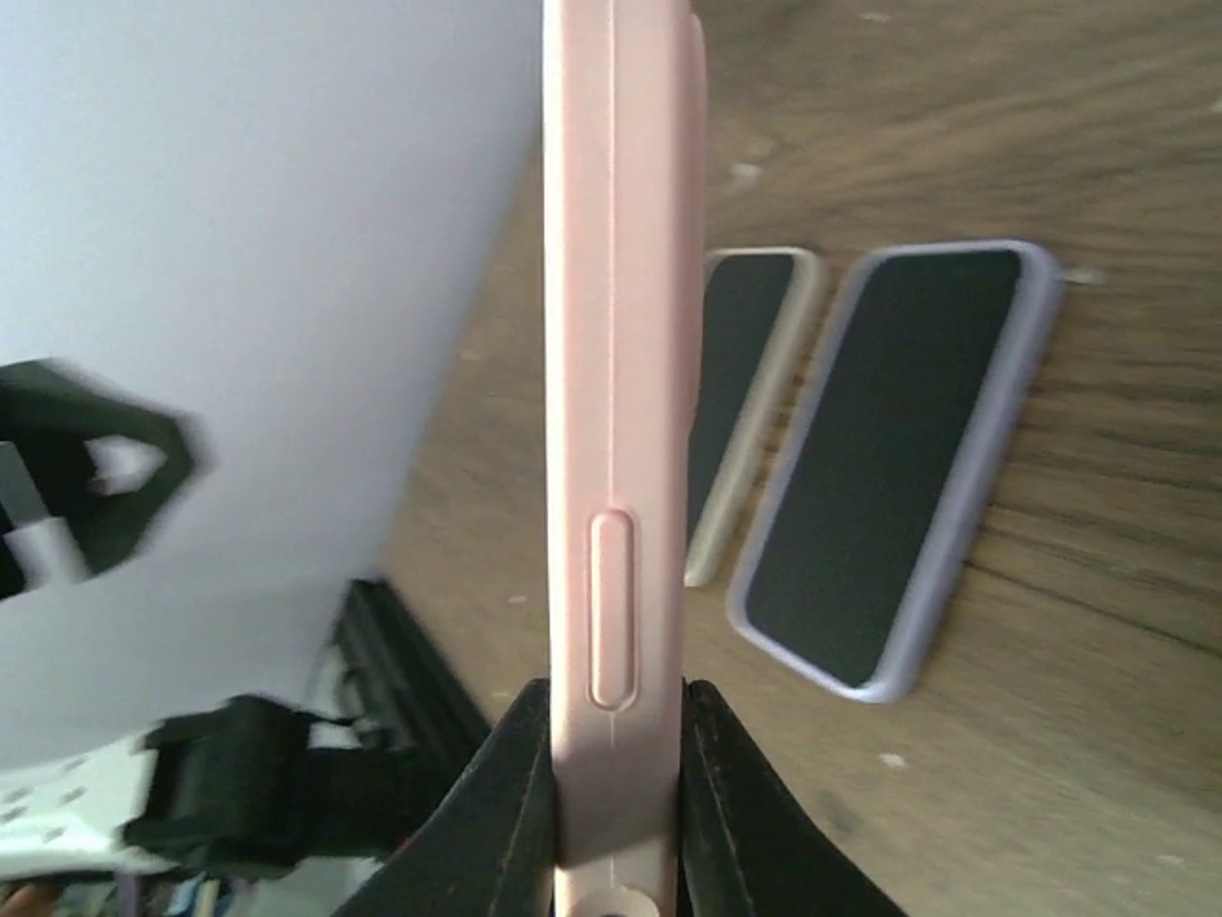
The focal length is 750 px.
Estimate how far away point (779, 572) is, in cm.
26.8
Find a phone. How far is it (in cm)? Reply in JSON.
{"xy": [930, 348], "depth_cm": 24.3}
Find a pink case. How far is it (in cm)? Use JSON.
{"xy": [625, 58], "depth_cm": 6.1}
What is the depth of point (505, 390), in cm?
55.6
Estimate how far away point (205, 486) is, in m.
0.662
